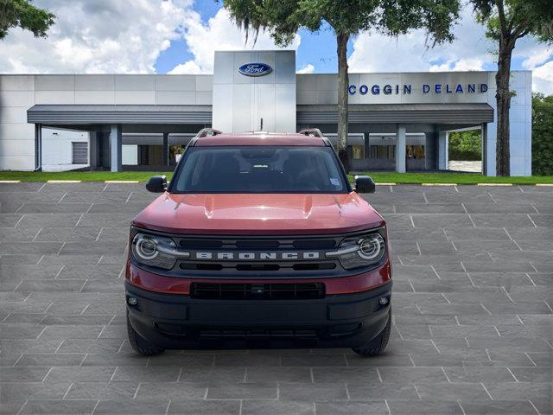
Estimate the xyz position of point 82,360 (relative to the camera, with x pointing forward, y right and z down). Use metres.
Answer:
(5.70, -1.72, 1.35)

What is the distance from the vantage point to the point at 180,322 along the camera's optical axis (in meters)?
4.69

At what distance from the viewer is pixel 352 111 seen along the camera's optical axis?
36750 millimetres

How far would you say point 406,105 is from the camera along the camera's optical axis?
37.7m

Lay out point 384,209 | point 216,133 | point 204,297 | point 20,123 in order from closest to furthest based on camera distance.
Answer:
point 204,297, point 216,133, point 384,209, point 20,123

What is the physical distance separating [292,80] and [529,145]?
49.2 ft

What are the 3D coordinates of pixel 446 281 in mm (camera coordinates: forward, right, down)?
(8773, 2319, 1009)

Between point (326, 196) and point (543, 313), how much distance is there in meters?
3.33

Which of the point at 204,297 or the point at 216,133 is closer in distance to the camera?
the point at 204,297

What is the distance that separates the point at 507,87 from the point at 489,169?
34.9 feet

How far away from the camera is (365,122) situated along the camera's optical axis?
122 feet

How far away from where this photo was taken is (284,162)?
6.51 metres

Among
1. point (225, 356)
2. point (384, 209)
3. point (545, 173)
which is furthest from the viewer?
point (545, 173)

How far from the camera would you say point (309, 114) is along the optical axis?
3691 cm

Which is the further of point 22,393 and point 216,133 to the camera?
point 216,133

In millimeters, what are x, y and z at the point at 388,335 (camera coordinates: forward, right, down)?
(5621, 979, 1123)

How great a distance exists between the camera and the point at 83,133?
188 feet

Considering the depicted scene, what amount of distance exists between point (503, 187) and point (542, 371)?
9.43 m

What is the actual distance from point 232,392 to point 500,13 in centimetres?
2565

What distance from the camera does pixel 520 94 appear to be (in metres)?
38.2

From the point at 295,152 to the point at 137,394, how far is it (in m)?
2.91

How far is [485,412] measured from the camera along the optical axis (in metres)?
4.45

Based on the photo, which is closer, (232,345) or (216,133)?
(232,345)
